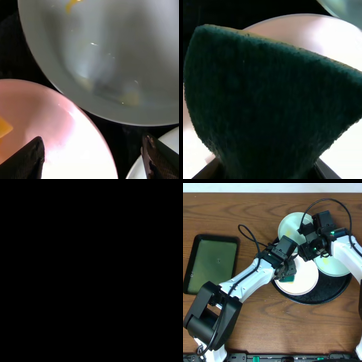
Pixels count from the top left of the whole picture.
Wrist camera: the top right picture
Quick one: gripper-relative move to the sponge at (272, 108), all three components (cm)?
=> right 0.2 / up 4.3 / back 1.9
